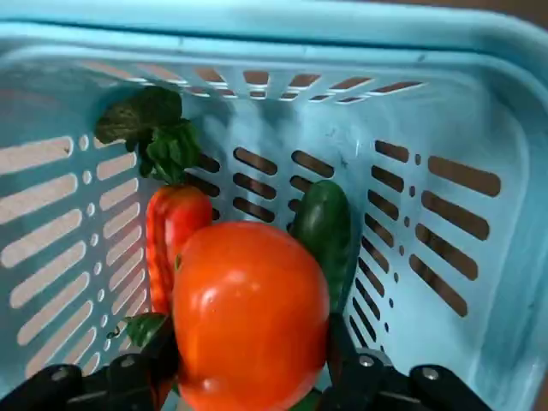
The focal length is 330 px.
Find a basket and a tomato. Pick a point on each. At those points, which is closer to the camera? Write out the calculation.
Basket: pixel (400, 104), depth ≈ 15.5 cm
Tomato: pixel (252, 297), depth ≈ 11.4 cm
Compare the depths: 11.4 < 15.5
Closer to the camera: tomato
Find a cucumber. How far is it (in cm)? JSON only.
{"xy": [322, 223], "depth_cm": 21.7}
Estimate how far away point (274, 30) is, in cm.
7.4
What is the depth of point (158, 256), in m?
0.214
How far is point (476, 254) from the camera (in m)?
0.124
